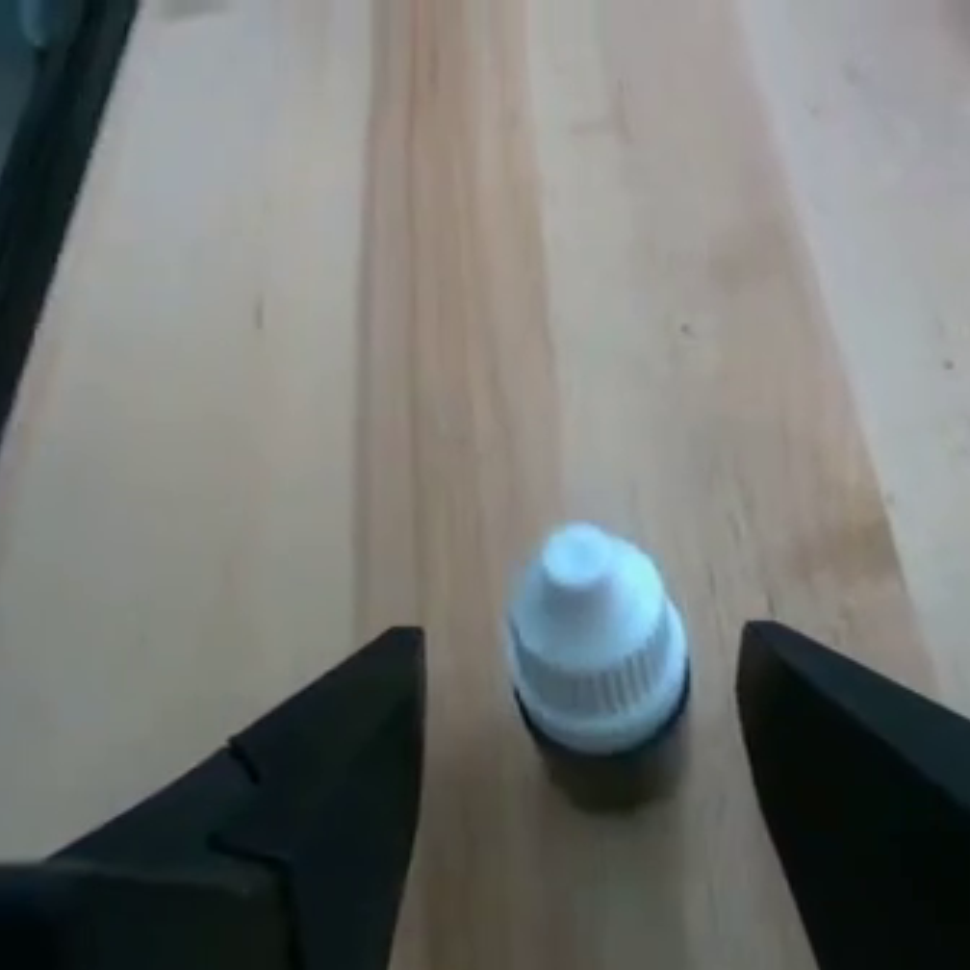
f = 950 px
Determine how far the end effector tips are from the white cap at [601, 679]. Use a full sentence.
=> The distance from the fingertips to the white cap at [601, 679] is 2.8 cm.
